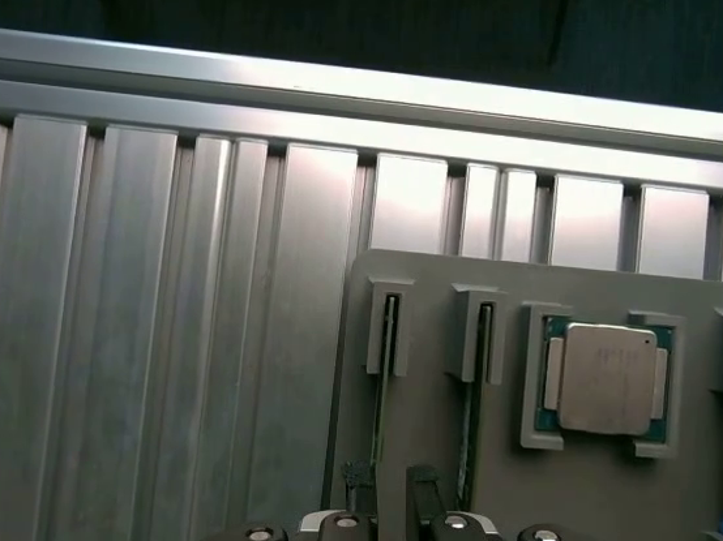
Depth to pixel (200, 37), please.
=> About 1104 mm
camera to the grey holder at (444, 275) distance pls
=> About 218 mm
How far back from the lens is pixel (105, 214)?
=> About 223 mm
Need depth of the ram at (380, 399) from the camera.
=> About 196 mm
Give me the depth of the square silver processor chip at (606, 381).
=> About 201 mm
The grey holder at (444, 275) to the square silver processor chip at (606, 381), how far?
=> About 77 mm
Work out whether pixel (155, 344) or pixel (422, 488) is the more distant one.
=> Pixel (155, 344)
